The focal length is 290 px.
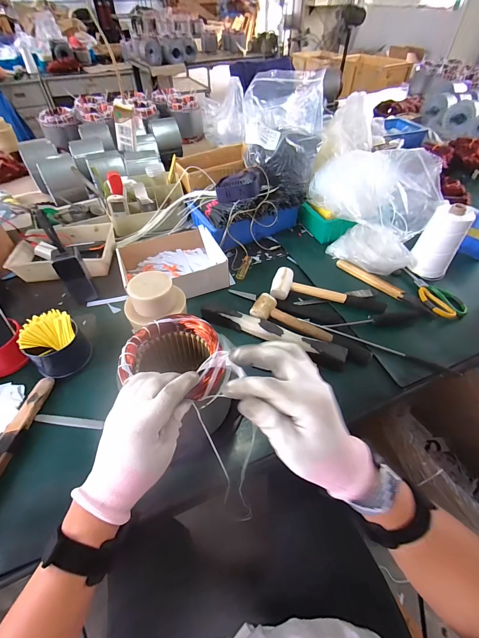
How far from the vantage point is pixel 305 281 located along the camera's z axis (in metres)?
0.758

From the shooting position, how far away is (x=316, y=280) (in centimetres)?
82.8

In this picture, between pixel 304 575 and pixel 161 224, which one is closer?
pixel 304 575

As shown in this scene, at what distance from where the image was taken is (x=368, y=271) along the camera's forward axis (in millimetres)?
724

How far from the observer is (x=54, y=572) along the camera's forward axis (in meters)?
0.256

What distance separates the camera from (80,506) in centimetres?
28.6

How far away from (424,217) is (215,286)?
0.574 meters

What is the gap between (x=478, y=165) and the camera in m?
1.156

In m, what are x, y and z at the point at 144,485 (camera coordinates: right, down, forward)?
(-0.099, 0.174, 0.300)

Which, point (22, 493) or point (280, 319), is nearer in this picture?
point (22, 493)

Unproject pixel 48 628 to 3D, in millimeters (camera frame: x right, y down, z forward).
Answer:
(-158, 256, 237)

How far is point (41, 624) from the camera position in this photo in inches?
9.31

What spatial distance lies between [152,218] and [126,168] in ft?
0.739

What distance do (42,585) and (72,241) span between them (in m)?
0.786

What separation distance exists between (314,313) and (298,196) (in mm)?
356

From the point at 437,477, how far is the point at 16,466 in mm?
913

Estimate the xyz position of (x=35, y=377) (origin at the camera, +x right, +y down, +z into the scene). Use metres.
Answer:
(-0.406, 0.116, 0.570)

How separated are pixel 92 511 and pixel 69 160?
1.076 metres

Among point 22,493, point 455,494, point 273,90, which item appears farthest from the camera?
point 273,90

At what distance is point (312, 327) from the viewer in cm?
61.0

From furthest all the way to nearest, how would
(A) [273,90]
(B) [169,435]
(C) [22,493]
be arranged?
(A) [273,90] > (C) [22,493] > (B) [169,435]

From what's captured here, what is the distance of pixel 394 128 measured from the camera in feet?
4.763

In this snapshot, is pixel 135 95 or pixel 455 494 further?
pixel 135 95
